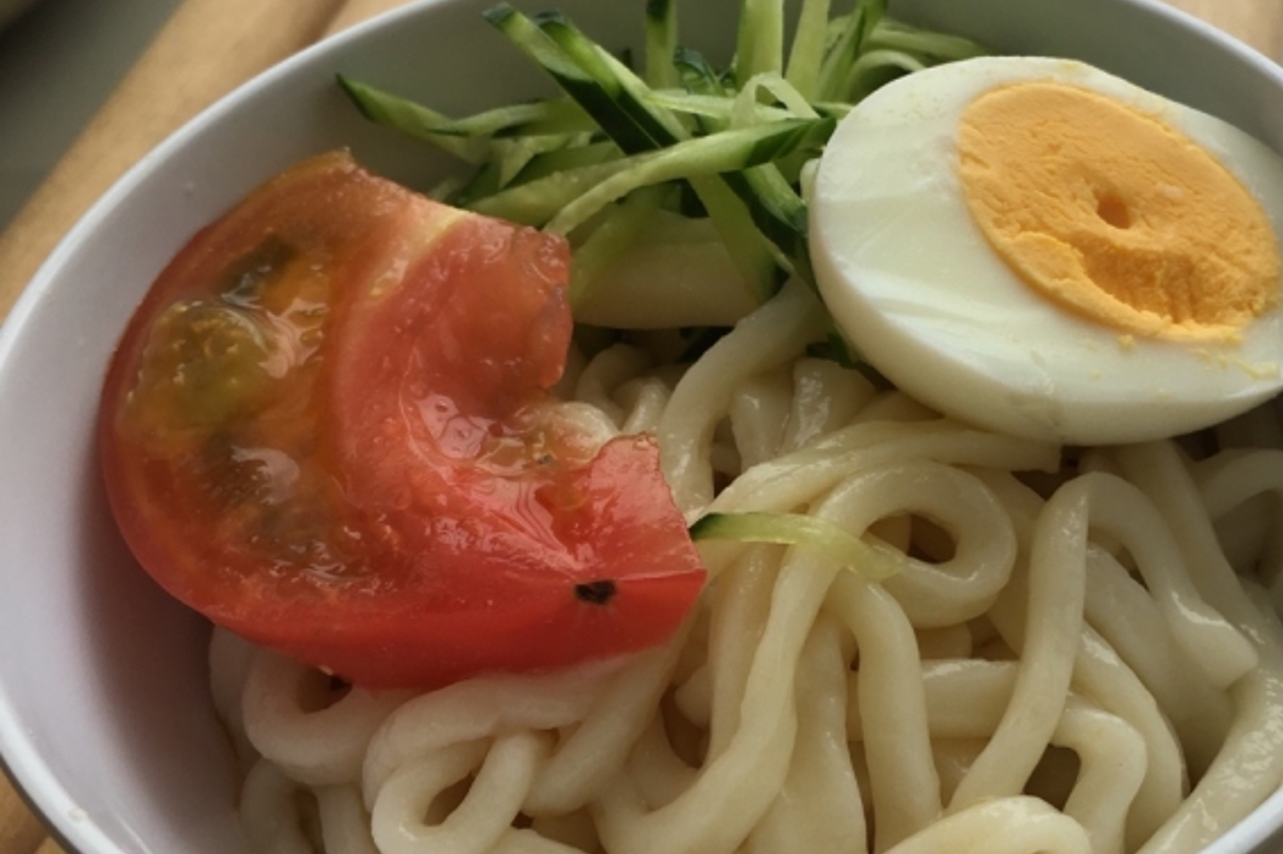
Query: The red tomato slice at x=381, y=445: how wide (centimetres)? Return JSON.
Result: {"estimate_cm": 6.1}
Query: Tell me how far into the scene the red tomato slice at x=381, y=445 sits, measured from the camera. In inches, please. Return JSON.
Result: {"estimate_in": 8.7}
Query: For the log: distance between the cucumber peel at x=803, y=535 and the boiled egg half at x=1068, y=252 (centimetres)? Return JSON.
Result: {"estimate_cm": 4.2}
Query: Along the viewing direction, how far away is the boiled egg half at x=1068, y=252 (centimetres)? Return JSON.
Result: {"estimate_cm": 23.1}
